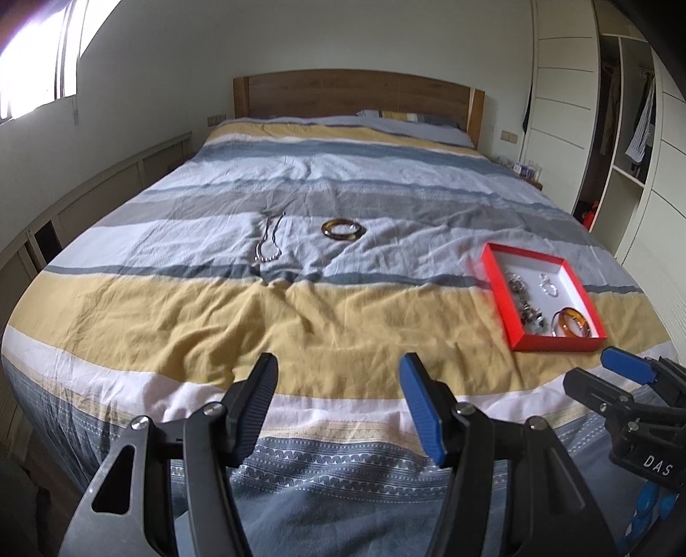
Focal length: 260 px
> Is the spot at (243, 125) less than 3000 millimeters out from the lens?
Yes.
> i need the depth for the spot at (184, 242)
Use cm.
43.7
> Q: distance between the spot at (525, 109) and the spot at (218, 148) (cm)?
234.0
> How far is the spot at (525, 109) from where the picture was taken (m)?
1.401
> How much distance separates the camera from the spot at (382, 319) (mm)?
314
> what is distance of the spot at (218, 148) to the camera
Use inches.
44.7
